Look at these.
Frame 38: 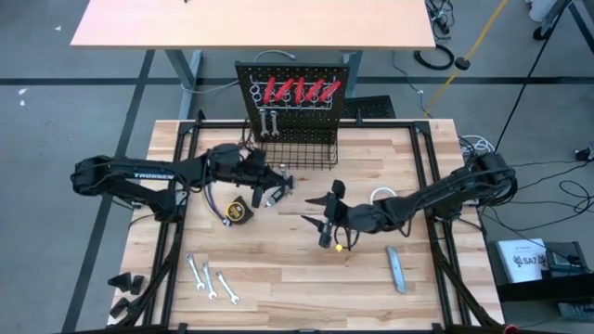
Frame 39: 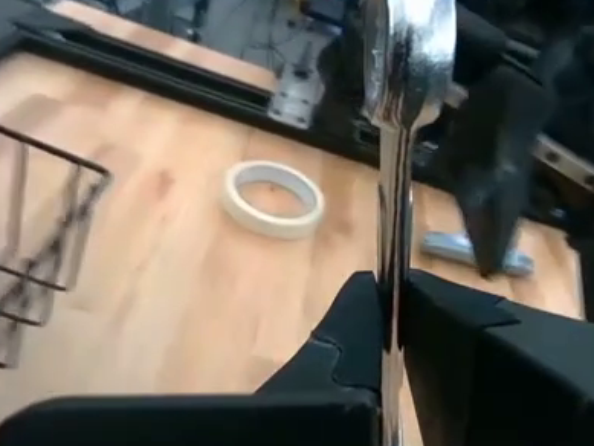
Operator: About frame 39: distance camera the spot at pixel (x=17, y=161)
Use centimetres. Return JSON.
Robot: {"result_cm": 45}
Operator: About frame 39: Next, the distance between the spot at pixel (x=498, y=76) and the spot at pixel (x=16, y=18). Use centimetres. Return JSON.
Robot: {"result_cm": 61}
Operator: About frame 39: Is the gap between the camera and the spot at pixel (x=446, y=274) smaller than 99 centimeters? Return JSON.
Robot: {"result": true}
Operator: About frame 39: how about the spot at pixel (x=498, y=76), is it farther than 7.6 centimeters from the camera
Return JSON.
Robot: {"result": true}
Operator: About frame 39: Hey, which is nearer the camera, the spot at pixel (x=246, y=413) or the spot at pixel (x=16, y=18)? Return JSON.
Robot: {"result": "spot at pixel (x=246, y=413)"}
